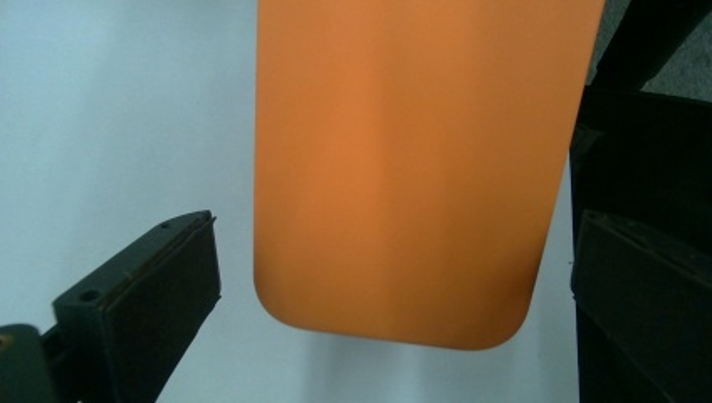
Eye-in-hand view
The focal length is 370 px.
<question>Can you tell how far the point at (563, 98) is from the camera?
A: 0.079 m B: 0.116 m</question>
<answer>A</answer>
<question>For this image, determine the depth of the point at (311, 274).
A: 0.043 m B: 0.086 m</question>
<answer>B</answer>
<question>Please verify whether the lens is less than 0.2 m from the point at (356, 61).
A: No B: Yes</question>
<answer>B</answer>
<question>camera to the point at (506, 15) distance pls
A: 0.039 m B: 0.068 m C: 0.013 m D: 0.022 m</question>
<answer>B</answer>
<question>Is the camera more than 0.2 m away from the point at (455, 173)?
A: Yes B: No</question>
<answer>B</answer>
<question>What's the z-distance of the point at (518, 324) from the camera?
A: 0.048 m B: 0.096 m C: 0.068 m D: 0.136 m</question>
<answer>B</answer>
